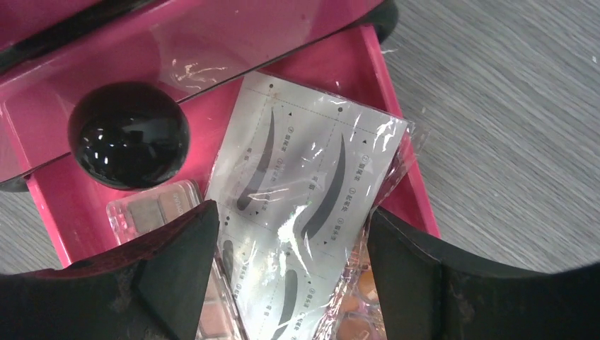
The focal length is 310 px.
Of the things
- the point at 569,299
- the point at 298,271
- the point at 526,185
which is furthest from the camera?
the point at 526,185

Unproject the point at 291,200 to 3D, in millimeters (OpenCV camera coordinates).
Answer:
(-2, 12, 141)

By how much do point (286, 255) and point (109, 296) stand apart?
9.0 centimetres

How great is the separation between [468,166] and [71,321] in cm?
17.9

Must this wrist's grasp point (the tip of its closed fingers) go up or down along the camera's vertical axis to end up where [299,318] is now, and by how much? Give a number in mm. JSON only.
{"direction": "down", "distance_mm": 53}

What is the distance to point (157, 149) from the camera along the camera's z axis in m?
0.08

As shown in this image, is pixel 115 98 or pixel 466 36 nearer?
pixel 115 98

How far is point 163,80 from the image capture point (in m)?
0.09

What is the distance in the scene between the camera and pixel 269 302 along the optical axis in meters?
0.15

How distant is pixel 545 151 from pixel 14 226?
32.2 centimetres

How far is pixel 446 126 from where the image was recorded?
16.7 centimetres

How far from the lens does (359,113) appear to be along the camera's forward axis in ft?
0.42

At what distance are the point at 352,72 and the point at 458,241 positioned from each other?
0.362ft

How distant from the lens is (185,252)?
106mm

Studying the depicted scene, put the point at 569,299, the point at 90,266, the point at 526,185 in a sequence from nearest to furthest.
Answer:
the point at 569,299
the point at 90,266
the point at 526,185

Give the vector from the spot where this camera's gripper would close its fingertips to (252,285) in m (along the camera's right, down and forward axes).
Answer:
(-0.019, 0.038, 0.004)

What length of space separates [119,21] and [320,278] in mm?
123

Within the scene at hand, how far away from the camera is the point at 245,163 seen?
147 mm

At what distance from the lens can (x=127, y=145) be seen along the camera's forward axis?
7.7 cm

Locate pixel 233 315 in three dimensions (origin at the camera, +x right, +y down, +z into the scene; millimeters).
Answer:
(-33, 75, 162)

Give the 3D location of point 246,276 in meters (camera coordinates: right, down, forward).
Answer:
(-0.025, 0.052, 0.154)

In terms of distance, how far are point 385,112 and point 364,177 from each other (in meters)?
0.03

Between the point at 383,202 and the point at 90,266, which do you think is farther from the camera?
the point at 383,202

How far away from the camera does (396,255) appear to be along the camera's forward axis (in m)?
0.10

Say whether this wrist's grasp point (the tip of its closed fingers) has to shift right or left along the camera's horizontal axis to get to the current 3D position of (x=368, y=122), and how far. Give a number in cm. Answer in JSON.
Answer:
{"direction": "right", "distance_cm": 3.3}

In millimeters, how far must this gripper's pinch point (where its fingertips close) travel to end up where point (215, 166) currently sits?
44
